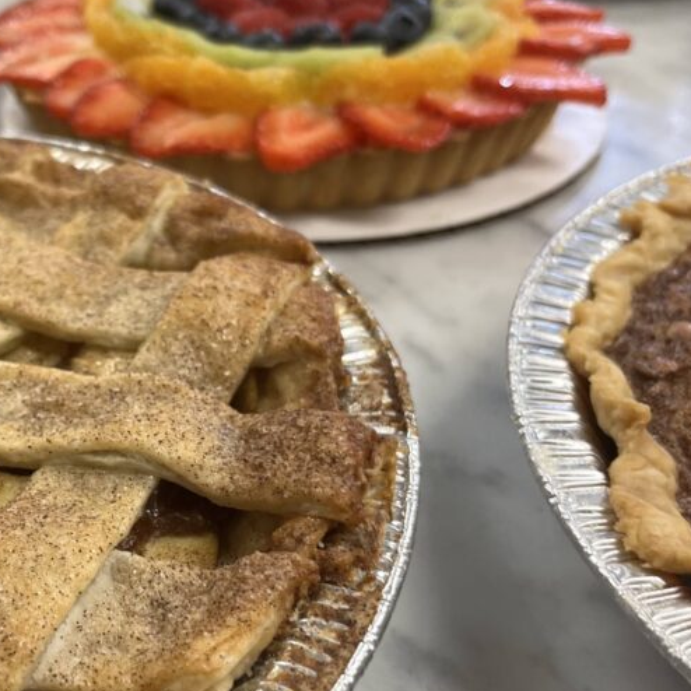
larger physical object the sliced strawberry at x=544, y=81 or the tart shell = tart shell
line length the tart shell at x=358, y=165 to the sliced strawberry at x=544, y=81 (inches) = 3.3
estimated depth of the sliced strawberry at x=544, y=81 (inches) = 24.6
